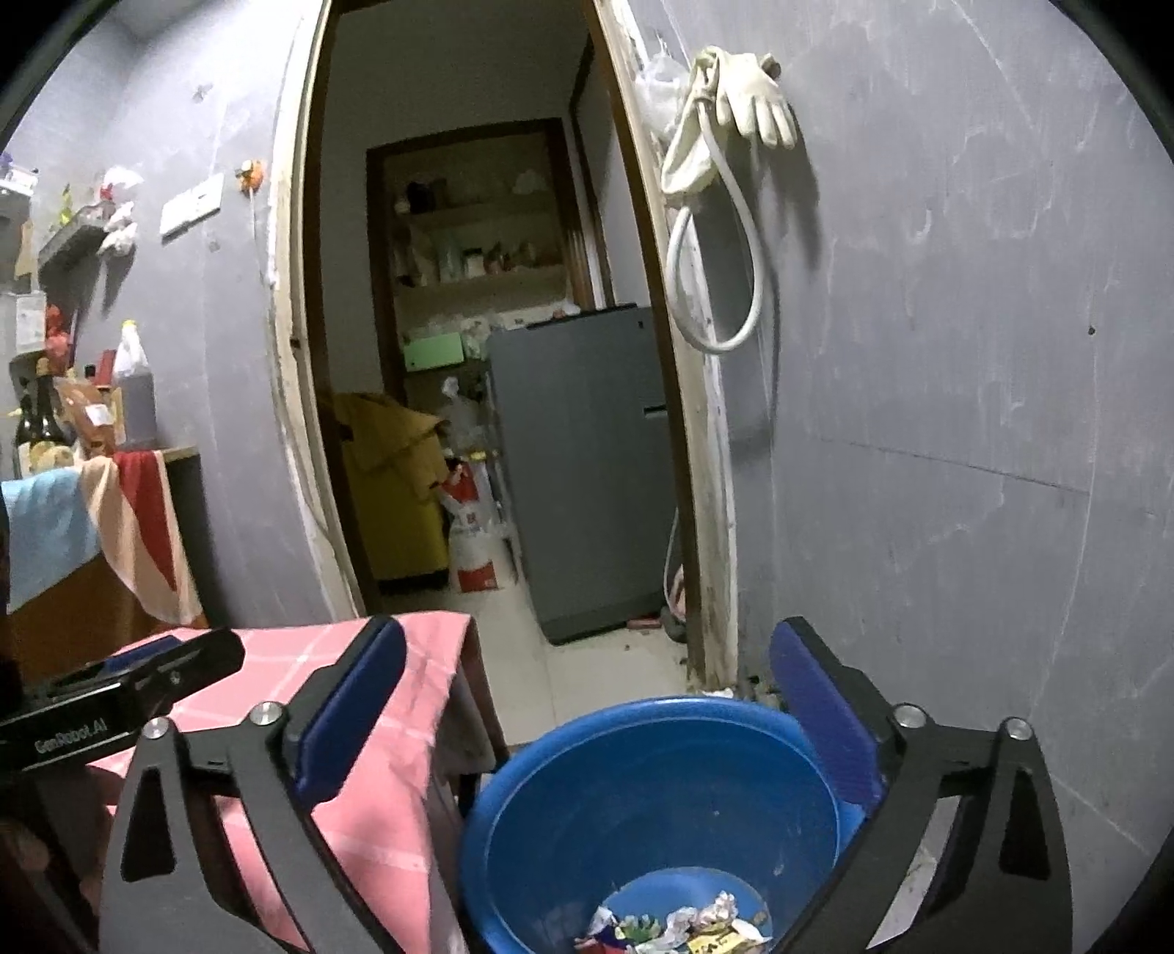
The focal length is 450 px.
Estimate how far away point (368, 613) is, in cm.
79.5
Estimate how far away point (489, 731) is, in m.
0.481
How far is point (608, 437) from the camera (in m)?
1.136
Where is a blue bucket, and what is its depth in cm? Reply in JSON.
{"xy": [719, 789], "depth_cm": 34.3}
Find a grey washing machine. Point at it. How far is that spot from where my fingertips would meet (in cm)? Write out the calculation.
Where the fingertips would meet: pixel (586, 613), depth ≈ 12.9 cm
Grey washing machine: pixel (577, 389), depth ≈ 109.7 cm
Forward = object depth - fingertip depth = 109.7 - 12.9 = 96.8 cm
Right of the fingertips ≈ -1.4 cm
Down from the fingertips ≈ -28.3 cm
Straight-line distance = sqrt(forward^2 + right^2 + down^2) = sqrt(96.8^2 + (-1.4)^2 + (-28.3)^2) = 100.9 cm
